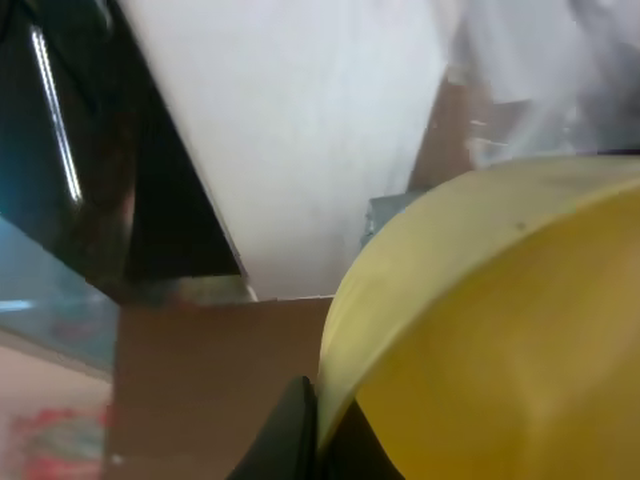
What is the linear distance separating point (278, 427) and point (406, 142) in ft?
2.210

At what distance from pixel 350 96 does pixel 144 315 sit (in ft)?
3.119

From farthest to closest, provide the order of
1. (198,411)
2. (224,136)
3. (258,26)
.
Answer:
(198,411) → (224,136) → (258,26)

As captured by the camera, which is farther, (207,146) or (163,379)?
(163,379)

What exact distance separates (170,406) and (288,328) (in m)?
0.381

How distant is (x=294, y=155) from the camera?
27.87 inches

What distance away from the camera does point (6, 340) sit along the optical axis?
1.704 metres

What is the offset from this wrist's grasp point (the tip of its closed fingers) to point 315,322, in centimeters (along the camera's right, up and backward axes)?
(-1.3, -21.0, -120.1)

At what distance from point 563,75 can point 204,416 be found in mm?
1160

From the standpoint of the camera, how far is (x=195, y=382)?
118.7 cm

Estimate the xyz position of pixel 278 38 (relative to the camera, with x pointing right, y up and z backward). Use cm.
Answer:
(-5.0, 23.8, -50.7)

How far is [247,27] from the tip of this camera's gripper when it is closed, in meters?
0.491

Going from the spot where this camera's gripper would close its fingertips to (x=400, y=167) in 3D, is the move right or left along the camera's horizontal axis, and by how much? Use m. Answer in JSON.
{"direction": "right", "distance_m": 0.142}

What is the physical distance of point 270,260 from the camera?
1.060 meters

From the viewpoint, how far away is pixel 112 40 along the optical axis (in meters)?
0.517

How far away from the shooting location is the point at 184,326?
125.0cm

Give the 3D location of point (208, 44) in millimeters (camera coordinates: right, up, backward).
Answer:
(-131, 230, -506)

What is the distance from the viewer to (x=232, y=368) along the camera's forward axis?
3.984ft

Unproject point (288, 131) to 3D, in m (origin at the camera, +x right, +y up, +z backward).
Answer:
(-0.048, 0.164, -0.654)

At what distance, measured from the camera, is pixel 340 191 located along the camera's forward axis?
2.667ft

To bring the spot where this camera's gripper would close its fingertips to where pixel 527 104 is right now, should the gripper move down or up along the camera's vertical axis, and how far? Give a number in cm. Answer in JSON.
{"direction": "up", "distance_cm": 10.7}

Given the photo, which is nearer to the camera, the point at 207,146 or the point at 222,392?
the point at 207,146

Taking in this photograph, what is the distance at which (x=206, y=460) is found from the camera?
1105mm

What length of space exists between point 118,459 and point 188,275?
49.2 cm

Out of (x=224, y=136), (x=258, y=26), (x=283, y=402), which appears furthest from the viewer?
(x=224, y=136)

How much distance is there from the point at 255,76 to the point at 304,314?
86.4 centimetres
